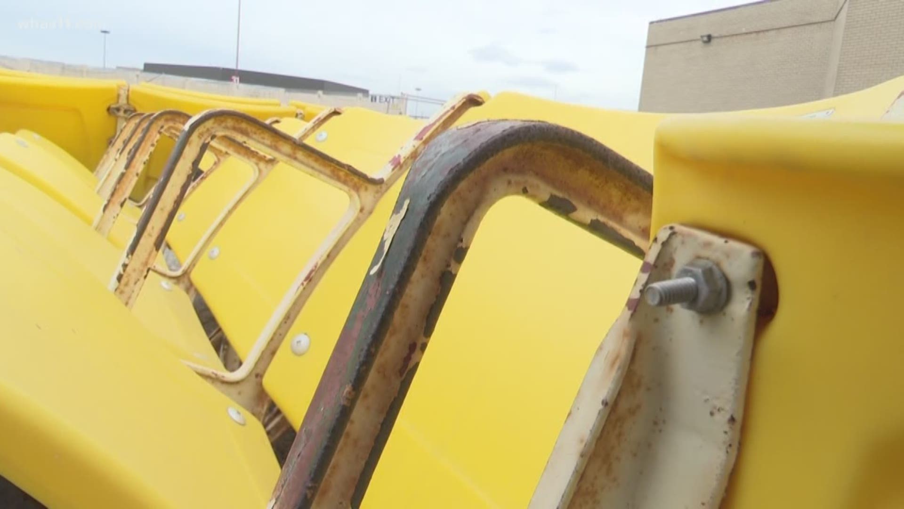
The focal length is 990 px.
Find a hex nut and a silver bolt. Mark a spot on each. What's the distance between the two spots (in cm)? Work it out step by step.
Hex nut: pixel (706, 286), depth: about 33.4 cm
Silver bolt: pixel (691, 288), depth: about 33.4 cm
Difference across the image: about 0.5 cm
Depth difference = 33.4 - 33.4 = 0.0 cm
Straight-line distance = sqrt(difference across the image^2 + depth difference^2) = sqrt(0.5^2 + 0.0^2) = 0.5 cm
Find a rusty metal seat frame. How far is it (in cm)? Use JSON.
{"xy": [432, 278], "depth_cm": 38.3}
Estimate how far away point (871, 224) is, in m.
0.296
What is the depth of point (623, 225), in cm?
40.9
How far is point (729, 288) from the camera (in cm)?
33.2
